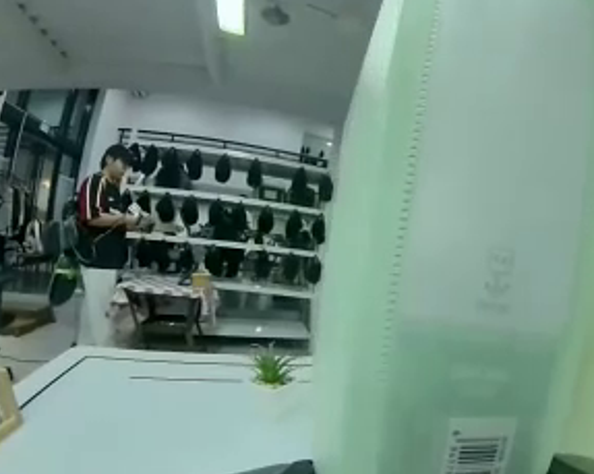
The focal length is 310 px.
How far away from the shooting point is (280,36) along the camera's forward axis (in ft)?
9.408

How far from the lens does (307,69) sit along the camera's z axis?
333.7cm

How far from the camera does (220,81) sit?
144.95 inches

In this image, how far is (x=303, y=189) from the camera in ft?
10.701

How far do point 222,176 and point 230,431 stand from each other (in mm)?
2978

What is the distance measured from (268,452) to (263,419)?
0.070 metres

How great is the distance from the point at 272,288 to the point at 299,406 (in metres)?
2.823

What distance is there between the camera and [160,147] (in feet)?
10.031

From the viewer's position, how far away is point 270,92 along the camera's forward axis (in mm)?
3858

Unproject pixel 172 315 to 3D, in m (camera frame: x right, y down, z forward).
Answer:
(-1.131, 0.652, 2.859)

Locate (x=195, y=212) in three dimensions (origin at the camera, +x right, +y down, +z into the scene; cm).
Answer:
(-93.8, -24.0, 310.0)

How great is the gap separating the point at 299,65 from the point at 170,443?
360.8 centimetres

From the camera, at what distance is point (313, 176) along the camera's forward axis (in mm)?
3280

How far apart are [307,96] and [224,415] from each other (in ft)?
13.117

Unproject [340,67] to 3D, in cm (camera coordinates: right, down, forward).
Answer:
(34.0, -173.4, 315.3)

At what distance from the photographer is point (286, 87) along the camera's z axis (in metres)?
3.853

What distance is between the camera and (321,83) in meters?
3.581

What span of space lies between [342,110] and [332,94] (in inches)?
9.56
